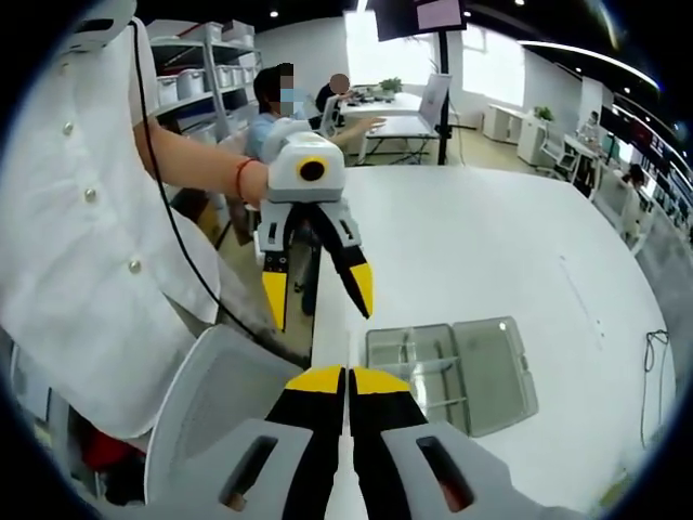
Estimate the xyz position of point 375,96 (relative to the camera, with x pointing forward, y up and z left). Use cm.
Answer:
(221.3, 203.3, -33.7)

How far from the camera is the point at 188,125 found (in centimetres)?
152.7

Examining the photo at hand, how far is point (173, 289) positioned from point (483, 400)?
38.8cm

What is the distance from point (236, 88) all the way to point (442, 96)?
216.2 centimetres

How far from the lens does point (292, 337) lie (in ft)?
3.603

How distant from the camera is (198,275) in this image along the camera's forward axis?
233mm

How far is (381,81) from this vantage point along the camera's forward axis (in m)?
2.307

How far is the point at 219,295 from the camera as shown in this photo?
0.293 m

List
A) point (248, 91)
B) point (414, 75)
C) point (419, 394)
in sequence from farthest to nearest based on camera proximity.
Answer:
point (414, 75)
point (248, 91)
point (419, 394)

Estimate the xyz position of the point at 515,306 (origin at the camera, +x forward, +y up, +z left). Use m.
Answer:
(0.323, -0.072, -0.300)

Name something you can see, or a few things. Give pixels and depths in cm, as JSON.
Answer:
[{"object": "box", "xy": [449, 367], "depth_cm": 25.8}]

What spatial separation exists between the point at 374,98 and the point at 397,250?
8.621ft

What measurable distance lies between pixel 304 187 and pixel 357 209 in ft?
1.185

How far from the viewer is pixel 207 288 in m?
0.249

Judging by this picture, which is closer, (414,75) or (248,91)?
(248,91)

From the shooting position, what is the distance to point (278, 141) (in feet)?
0.605

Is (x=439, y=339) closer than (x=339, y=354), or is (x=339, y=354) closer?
(x=439, y=339)

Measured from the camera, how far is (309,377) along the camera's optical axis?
0.092 metres
